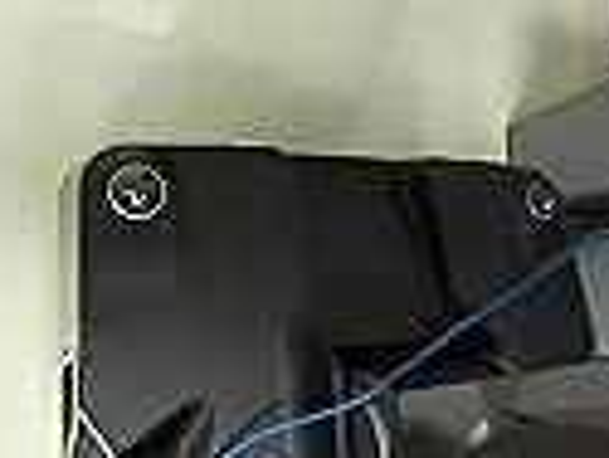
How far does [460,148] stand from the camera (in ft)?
3.263

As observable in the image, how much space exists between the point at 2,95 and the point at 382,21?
2.409ft

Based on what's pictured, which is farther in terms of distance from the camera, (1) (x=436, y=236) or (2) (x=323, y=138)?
(2) (x=323, y=138)

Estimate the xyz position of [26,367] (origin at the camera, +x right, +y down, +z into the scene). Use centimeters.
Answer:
(-39.2, 19.7, 59.7)

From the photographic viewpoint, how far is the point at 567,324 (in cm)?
61.9

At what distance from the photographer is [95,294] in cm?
39.0

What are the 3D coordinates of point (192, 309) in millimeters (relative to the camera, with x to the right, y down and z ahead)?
(-108, 77, 417)

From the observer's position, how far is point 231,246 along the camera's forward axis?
44.4cm

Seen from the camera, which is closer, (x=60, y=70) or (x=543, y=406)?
(x=543, y=406)

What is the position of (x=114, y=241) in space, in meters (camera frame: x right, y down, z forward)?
(-0.178, 0.011, 0.403)

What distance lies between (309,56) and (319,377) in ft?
2.167

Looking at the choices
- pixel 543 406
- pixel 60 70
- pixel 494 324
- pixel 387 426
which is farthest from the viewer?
pixel 60 70

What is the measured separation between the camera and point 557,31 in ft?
3.841

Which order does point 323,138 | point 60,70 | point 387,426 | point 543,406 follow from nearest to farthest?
point 543,406 → point 387,426 → point 60,70 → point 323,138

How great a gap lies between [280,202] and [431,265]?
0.732ft

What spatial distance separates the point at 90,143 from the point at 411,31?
71.0cm

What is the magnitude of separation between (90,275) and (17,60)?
0.462m

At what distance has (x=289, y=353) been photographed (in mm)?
431

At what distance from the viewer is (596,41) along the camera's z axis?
48.54 inches

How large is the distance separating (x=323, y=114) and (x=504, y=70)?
1.648 feet

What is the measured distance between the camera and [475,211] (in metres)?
0.591

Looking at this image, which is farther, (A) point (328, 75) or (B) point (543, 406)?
(A) point (328, 75)

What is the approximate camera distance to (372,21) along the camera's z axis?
941 millimetres
